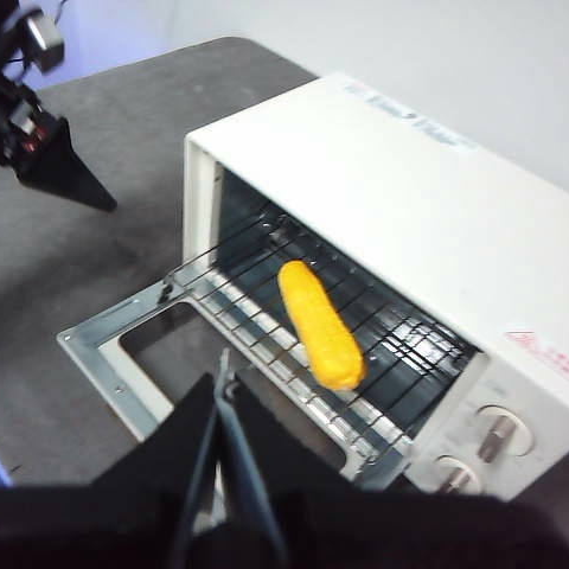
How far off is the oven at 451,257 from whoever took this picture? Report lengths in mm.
383
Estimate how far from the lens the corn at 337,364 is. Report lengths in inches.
16.5
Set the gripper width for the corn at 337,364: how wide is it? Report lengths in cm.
3.7
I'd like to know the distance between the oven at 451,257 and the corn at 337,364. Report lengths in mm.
115
